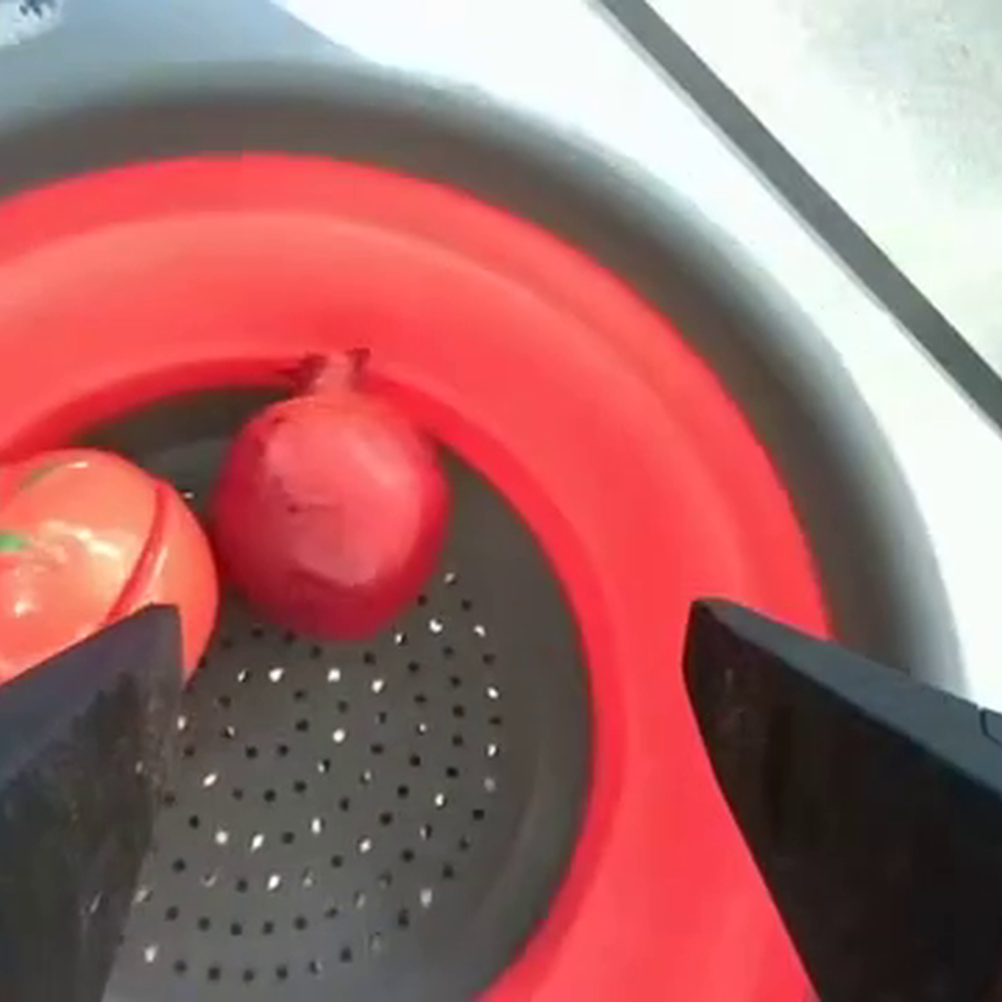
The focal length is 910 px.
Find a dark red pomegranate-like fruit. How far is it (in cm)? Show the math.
Location: (335, 502)
Edge pixels: (274, 604), (390, 404)
Size in pixels = sqrt((390 - 274)**2 + (604 - 404)**2) = 231 px
Actual size ~ 4.2 cm
Depth = focal length * actual size / size in pixels = 910 * 4.2 / 231 = 16.5 cm
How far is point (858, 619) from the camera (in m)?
0.149
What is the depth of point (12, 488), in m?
0.156
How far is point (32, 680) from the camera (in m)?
0.083
